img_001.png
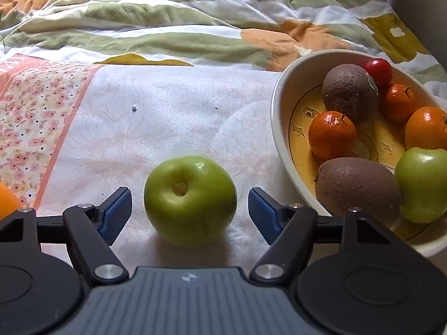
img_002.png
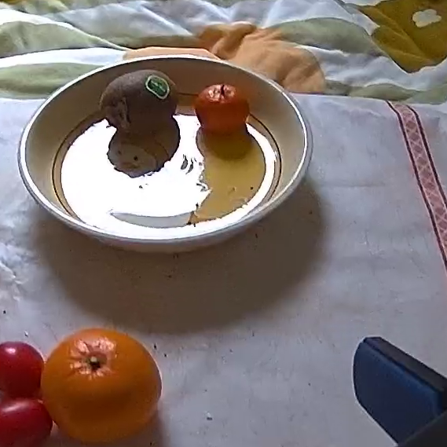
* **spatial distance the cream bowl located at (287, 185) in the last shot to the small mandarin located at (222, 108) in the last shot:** 9 centimeters.
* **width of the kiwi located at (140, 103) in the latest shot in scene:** 5 centimeters.
